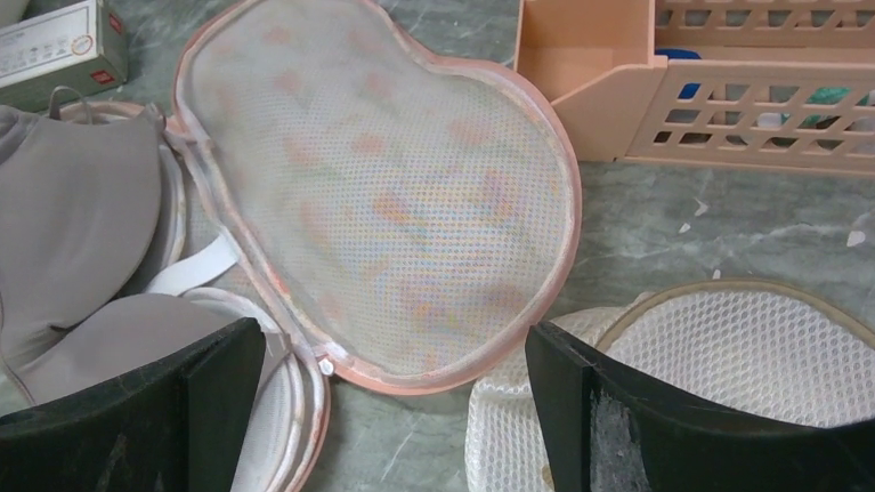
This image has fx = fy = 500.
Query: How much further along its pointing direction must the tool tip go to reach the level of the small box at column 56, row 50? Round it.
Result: Still 27 centimeters.
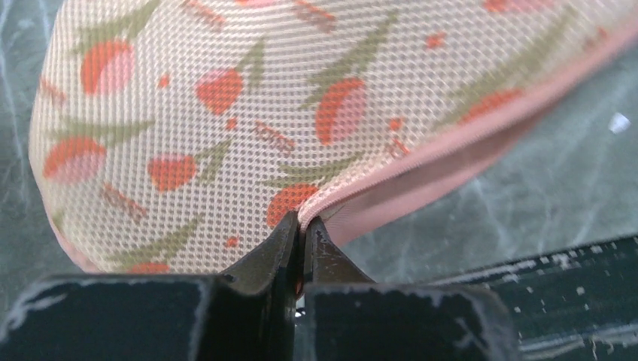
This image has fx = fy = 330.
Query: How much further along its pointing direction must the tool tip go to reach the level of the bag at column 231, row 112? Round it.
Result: Still 6 centimeters.
